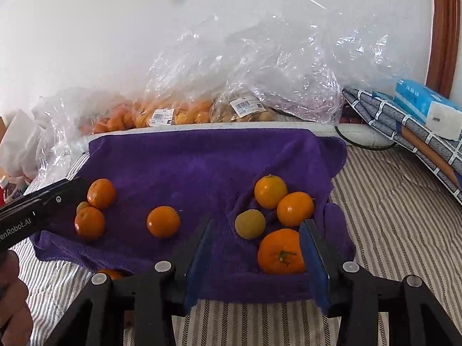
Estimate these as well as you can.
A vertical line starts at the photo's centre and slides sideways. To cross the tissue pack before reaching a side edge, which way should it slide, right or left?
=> right
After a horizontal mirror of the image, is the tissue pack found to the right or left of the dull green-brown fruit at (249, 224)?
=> left
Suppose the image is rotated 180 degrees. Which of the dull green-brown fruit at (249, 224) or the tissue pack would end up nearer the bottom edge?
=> the tissue pack
